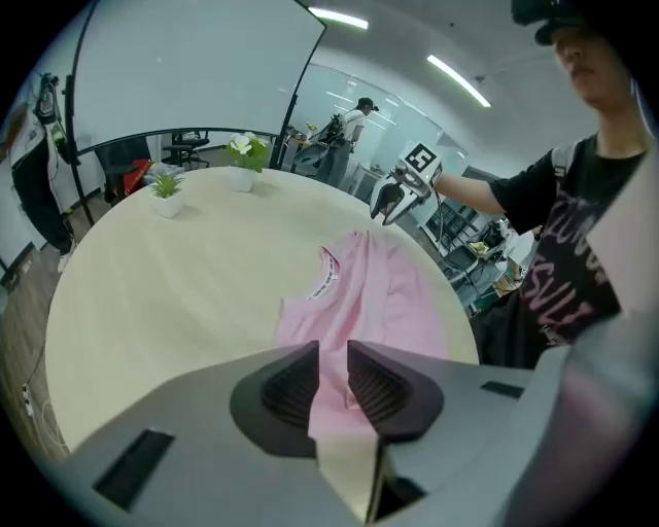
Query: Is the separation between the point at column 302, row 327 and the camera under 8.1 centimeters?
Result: no
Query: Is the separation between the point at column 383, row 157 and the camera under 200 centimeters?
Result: no
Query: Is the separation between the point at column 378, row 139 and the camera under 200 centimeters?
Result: no
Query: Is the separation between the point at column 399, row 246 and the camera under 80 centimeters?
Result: yes
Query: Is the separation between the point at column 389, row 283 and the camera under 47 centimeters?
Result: yes
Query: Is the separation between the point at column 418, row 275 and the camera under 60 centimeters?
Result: yes
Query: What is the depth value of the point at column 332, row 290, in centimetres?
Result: around 25.3 centimeters
